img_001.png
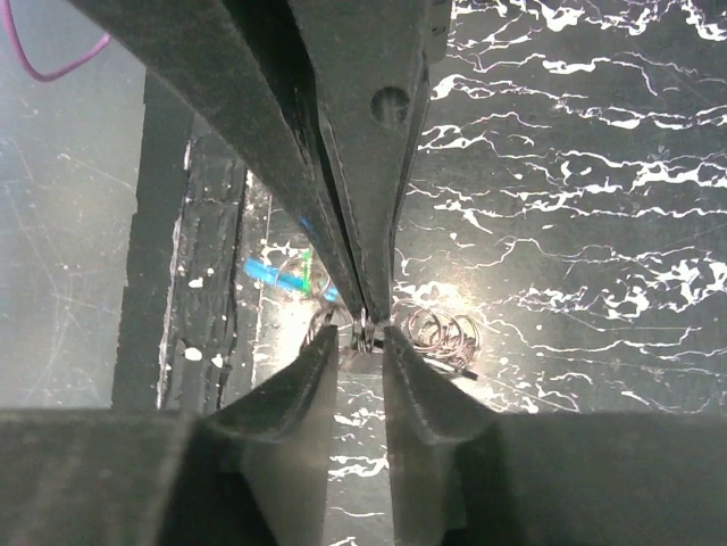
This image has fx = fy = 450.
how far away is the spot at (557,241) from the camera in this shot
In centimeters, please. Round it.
45 cm, roughly.
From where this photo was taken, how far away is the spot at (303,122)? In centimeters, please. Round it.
Depth: 10 cm.
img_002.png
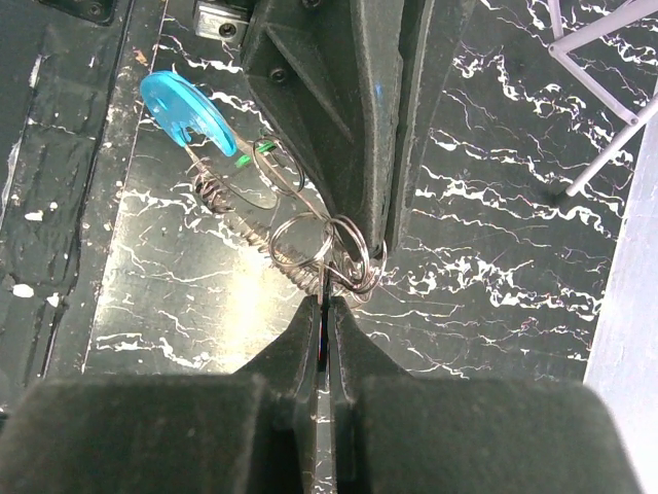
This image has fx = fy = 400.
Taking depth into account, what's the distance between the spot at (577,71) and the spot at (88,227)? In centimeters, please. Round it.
~60 cm
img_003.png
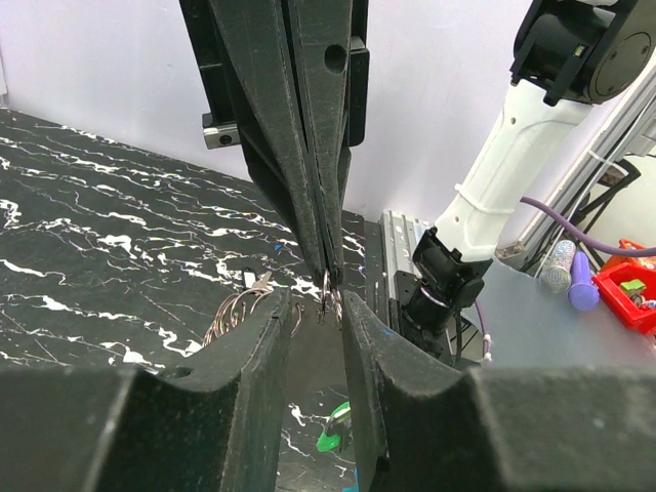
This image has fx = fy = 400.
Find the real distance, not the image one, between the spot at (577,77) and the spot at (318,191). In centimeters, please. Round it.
approx 31 cm
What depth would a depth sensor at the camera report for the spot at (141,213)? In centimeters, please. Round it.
Close to 59 cm.
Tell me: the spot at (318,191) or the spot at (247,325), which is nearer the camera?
The spot at (247,325) is in front.
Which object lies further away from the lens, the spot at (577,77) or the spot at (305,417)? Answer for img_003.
Probably the spot at (305,417).
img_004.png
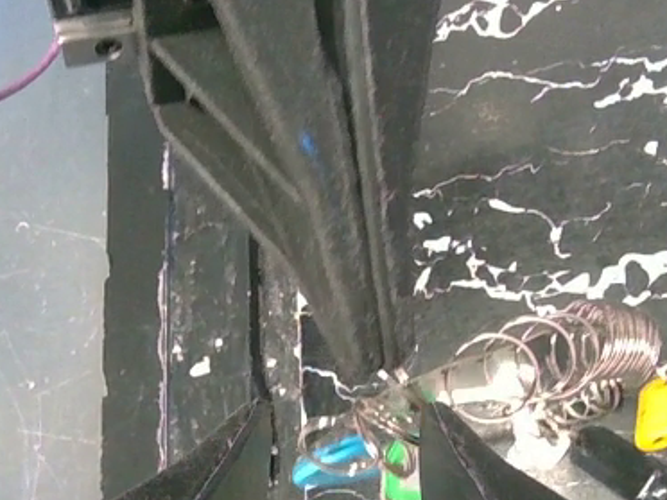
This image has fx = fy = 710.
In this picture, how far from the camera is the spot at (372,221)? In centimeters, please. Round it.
Maybe 13 cm.
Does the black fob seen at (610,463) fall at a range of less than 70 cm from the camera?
Yes
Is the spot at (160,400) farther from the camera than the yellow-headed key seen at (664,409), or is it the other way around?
It would be the spot at (160,400).
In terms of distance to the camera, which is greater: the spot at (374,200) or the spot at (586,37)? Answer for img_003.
Looks like the spot at (374,200).
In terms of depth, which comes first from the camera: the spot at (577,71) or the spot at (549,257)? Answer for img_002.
Should be the spot at (577,71).
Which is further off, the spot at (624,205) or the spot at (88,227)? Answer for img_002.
The spot at (624,205) is more distant.
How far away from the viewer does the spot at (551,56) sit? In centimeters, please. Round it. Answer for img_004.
About 37 cm from the camera.
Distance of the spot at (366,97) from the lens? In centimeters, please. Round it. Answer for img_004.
12 cm from the camera.
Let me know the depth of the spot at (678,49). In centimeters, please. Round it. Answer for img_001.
That's 45 cm.
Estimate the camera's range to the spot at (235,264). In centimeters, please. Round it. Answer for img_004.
The camera is 44 cm from the spot at (235,264).
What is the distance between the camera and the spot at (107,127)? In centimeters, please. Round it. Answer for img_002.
Around 42 cm.
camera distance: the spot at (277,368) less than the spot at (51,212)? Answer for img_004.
Yes
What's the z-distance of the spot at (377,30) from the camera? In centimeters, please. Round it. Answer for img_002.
The spot at (377,30) sits about 10 cm away.
